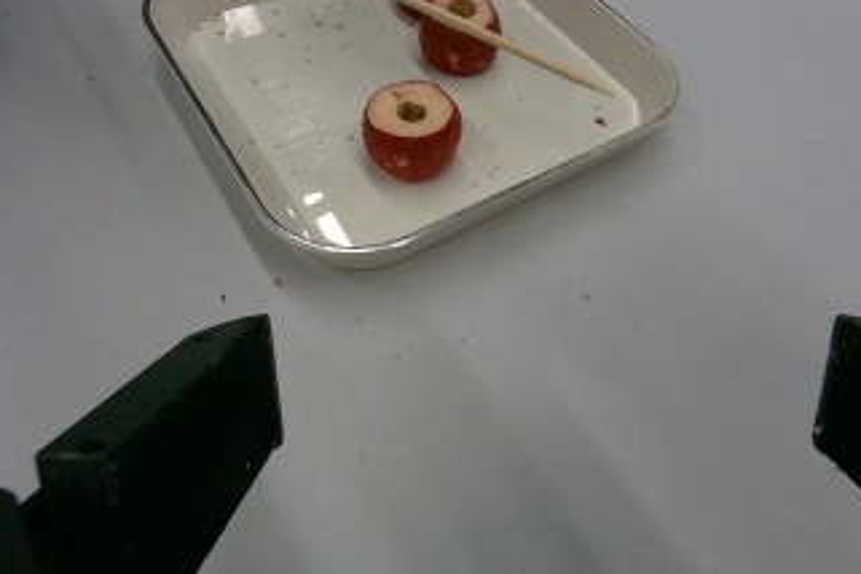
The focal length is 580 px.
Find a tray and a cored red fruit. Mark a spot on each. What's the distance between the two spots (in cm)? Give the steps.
Tray: at (282, 44), depth ~ 21.6 cm
Cored red fruit: at (411, 113), depth ~ 18.4 cm
Gap in the image plane ~ 6.4 cm
Depth gap = 21.6 - 18.4 = 3.2 cm
Total distance = sqrt(gap in the image plane**2 + depth gap**2) = sqrt(6.4**2 + 3.2**2) = 7.2 cm
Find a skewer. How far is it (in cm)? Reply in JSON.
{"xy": [462, 28], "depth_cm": 20.0}
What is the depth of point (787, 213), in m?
0.20
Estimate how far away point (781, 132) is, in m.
0.22
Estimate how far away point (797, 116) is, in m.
0.23
